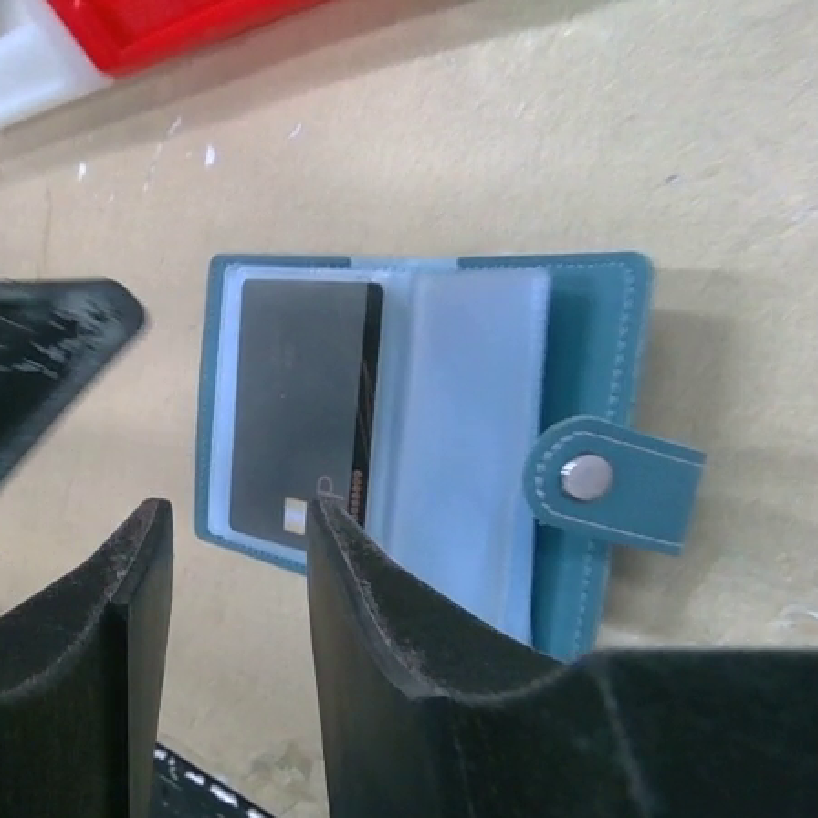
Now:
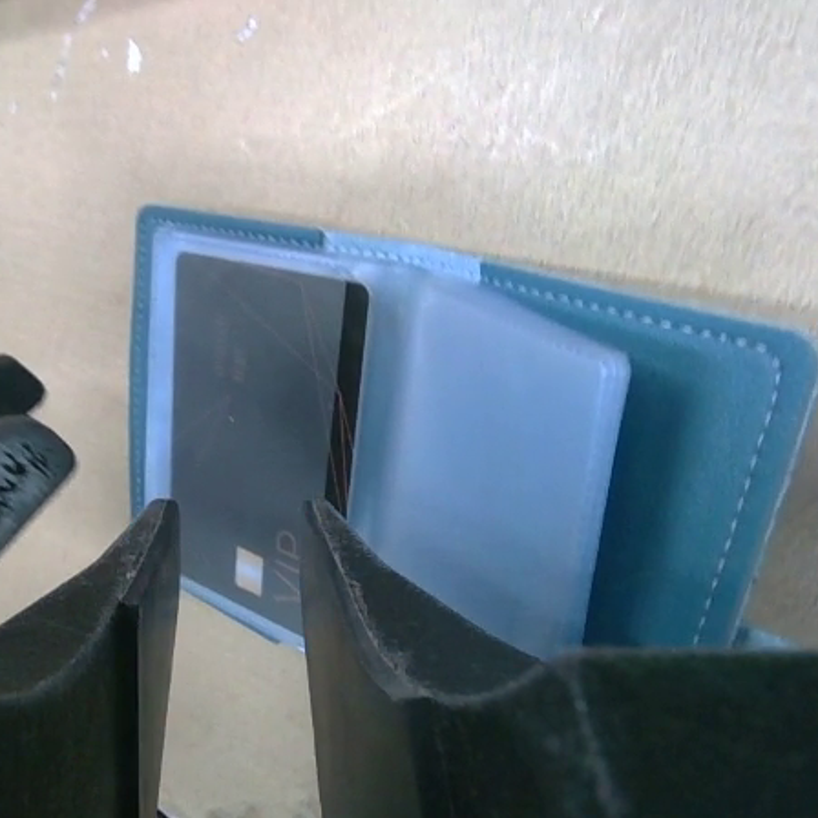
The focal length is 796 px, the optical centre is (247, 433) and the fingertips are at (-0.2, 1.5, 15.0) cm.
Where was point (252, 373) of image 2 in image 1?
[299, 359]
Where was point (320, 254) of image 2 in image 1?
[348, 269]
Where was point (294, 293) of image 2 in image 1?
[330, 296]
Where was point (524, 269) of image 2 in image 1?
[487, 256]
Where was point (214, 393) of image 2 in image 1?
[269, 379]
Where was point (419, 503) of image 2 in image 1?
[421, 444]
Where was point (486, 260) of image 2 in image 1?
[462, 256]
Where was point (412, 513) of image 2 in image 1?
[416, 456]
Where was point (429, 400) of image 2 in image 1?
[428, 354]
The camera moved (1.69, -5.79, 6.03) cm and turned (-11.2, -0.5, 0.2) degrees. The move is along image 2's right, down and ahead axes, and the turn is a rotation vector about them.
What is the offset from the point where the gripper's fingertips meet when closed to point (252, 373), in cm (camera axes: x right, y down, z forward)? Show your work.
In image 1: (299, 359)
Lens distortion: small
With the camera's turn undone = (299, 359) rotated by (11.2, 0.5, -0.2) degrees = (308, 197)
Shift in y = 197 - 373 = -176 px
Pixels from centre = 197 - 433 = -236 px
Depth = (focal length * move down - pixels from centre * move ahead) / shift = (796 * (-5.79) - (-236) * 6.03) / (-176) = (-4608.84 - (-1423.08)) / (-176) = -3185.76 / (-176) = 18.1 cm
Right of the camera = (x - centre x) * depth / focal length = (252 - 247) * 18.1 / 796 = 0.1 cm
Down from the camera = (y - centre y) * depth / focal length = (373 - 433) * 18.1 / 796 = -1.4 cm
Offset = (right, down, depth) - fingertips = (0.1, -1.4, 18.1) - (-0.2, 1.5, 15.0) = (0.3, -2.9, 3.1) cm
If I closed now, would that point be between the fingertips? no
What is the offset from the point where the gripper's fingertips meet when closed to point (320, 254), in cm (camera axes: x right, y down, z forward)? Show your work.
In image 1: (348, 269)
Lens distortion: small
With the camera's turn undone = (348, 269) rotated by (11.2, 0.5, -0.2) degrees = (361, 97)
Shift in y = 97 - 254 = -157 px
Pixels from centre = 97 - 433 = -336 px
Depth = (focal length * move down - pixels from centre * move ahead) / shift = (796 * (-5.79) - (-336) * 6.03) / (-157) = (-4608.84 - (-2026.08)) / (-157) = -2582.76 / (-157) = 16.5 cm
Right of the camera = (x - centre x) * depth / focal length = (320 - 247) * 16.5 / 796 = 1.5 cm
Down from the camera = (y - centre y) * depth / focal length = (254 - 433) * 16.5 / 796 = -3.7 cm
Offset = (right, down, depth) - fingertips = (1.5, -3.7, 16.5) - (-0.2, 1.5, 15.0) = (1.7, -5.2, 1.5) cm
If I closed now, would that point be between the fingertips? no
